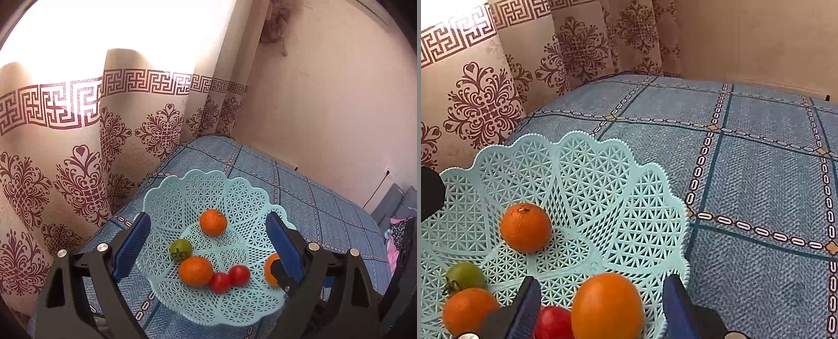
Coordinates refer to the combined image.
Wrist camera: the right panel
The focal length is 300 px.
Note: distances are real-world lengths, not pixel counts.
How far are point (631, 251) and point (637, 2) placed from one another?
0.681 m

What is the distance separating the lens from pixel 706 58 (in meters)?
1.083

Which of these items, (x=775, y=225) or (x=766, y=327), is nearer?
(x=766, y=327)

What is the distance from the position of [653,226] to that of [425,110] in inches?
14.04

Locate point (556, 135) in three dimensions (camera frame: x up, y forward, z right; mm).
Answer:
(41, 353, -86)

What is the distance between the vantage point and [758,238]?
213 millimetres

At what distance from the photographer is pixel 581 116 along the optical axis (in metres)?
0.387

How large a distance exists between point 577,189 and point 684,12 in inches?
39.42

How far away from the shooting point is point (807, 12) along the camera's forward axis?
31.55 inches

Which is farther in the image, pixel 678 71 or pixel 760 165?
pixel 678 71

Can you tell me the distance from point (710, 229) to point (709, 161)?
80 mm

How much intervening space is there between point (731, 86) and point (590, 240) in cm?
34.7

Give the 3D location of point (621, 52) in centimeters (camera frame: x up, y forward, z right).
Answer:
(31.1, 75.6, -1.4)

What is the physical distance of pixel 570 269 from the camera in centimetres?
20.6

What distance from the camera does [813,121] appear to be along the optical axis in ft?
1.109

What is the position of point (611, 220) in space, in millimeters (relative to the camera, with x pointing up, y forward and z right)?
(-39, 228, -13)

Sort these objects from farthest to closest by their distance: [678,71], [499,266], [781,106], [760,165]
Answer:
[678,71] > [781,106] > [760,165] > [499,266]

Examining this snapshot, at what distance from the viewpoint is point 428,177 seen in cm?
10.0

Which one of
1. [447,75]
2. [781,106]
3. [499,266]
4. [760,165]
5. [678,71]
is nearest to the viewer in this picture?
[499,266]

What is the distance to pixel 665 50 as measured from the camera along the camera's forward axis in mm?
1061

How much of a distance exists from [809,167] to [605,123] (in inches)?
9.42

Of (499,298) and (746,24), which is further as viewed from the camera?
(746,24)

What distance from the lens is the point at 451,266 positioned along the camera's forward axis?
20.3 cm
